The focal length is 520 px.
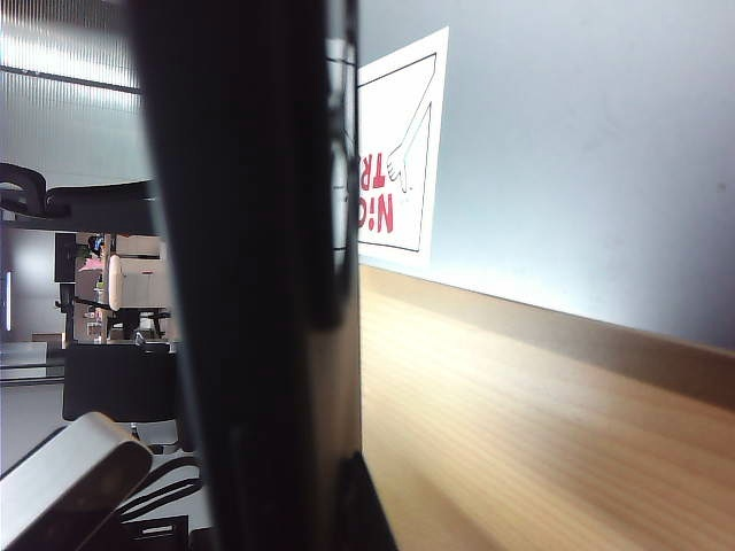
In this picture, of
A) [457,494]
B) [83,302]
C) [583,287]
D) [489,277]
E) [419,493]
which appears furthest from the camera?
[83,302]

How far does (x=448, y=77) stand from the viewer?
0.193 metres

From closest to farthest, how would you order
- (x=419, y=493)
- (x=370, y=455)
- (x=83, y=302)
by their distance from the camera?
(x=419, y=493)
(x=370, y=455)
(x=83, y=302)

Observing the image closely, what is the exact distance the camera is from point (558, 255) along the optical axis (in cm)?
14.7

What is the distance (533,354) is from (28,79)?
4.638 m

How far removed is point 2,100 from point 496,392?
468.0 centimetres

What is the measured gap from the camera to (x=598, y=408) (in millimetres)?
158

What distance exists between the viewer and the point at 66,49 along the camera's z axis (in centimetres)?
373.6

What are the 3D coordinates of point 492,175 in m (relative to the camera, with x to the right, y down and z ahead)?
(0.039, -0.032, 0.172)

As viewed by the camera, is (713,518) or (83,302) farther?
(83,302)

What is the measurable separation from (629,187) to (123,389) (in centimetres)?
262.5

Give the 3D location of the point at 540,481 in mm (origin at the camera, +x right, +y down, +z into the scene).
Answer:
(56, 70, 178)

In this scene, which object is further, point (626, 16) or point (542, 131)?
point (542, 131)

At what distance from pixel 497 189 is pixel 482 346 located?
0.066m

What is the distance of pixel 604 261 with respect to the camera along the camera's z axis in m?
0.134

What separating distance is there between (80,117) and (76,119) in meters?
0.038

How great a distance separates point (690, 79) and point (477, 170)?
0.073 meters

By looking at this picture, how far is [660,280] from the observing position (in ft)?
0.396

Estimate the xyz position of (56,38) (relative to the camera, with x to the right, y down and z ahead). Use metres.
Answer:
(-2.242, -1.665, 3.693)

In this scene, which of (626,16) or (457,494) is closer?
(626,16)

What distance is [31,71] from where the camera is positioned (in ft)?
12.276

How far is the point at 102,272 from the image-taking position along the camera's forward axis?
4.512 m

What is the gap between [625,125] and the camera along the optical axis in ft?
0.423
